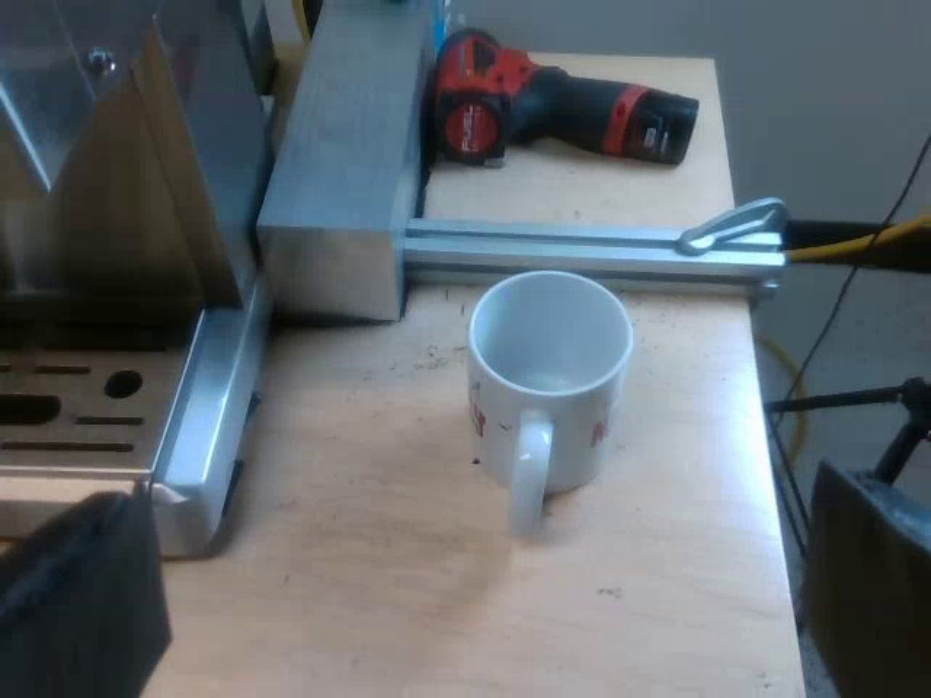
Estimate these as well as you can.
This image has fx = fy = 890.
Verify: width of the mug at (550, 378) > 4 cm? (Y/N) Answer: Y
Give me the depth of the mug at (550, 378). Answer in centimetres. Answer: 51.5 cm
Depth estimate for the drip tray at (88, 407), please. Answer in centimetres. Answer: 45.5 cm
